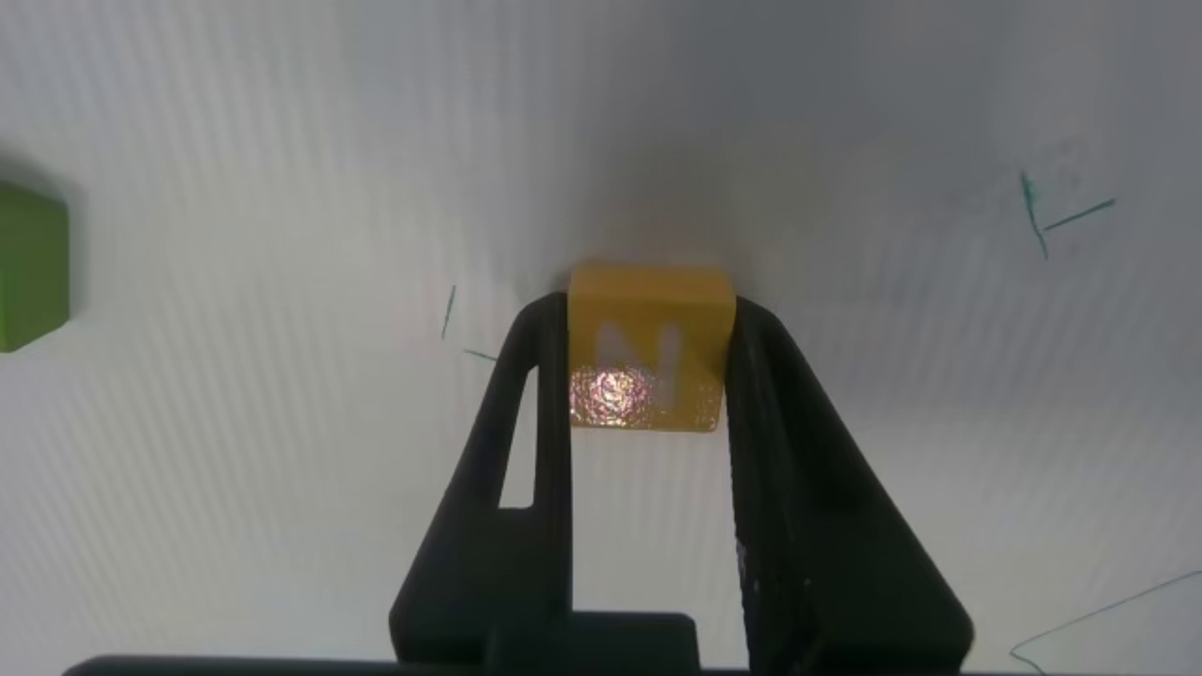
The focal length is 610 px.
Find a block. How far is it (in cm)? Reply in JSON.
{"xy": [34, 275], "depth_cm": 11.9}
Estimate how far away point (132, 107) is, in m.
0.110
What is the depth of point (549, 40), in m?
0.102
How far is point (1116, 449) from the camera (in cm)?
13.3
